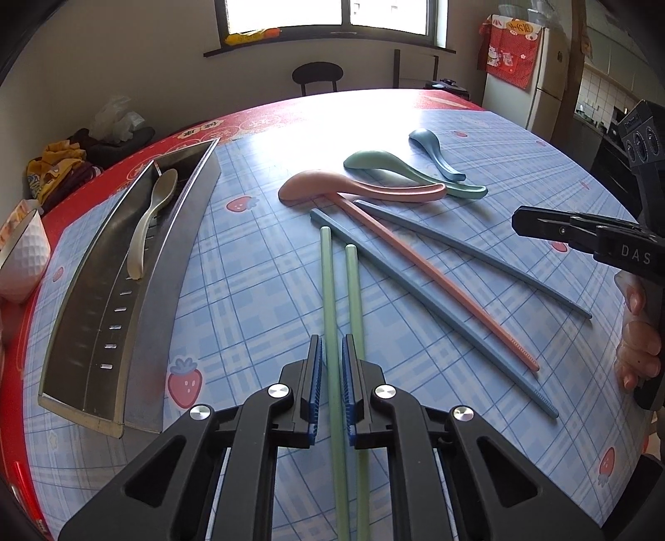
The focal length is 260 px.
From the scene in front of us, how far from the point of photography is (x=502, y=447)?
0.047 m

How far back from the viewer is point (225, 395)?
0.115 metres

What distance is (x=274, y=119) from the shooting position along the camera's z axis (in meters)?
0.379

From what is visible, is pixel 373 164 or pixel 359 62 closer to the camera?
pixel 373 164

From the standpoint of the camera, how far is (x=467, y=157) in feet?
0.896

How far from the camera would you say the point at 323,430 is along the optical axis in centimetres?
10.5

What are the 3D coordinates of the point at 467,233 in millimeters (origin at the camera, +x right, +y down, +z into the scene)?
(109, -35, 183)

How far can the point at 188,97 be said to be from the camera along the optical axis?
2.649ft

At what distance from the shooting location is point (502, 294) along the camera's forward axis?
5.73 inches

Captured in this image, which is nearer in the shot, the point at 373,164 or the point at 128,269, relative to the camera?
the point at 128,269

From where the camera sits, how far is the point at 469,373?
0.117 m

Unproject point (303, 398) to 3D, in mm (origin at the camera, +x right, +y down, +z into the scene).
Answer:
(-9, 41, 80)

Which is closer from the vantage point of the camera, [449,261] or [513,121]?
[449,261]

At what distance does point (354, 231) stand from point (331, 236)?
1.8 cm

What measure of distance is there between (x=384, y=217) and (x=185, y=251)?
0.153 meters

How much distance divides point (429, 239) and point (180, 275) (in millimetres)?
182

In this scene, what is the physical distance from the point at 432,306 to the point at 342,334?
54mm

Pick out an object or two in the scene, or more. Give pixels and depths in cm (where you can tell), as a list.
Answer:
- metal tray (166, 266): 13.3 cm
- beige spoon (163, 189): 22.4 cm
- white cup (21, 259)
- chair (317, 76): 94.9 cm
- pink chopstick (439, 275): 15.2 cm
